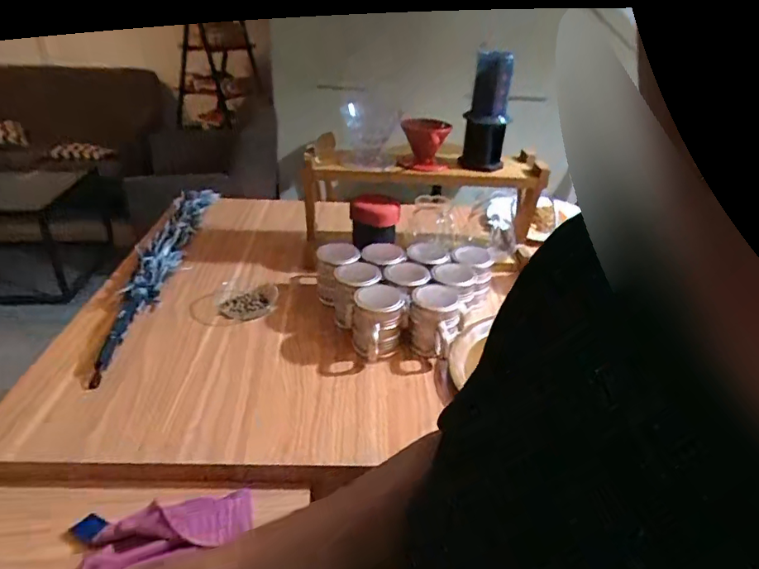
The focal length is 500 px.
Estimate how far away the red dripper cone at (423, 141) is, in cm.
91.8
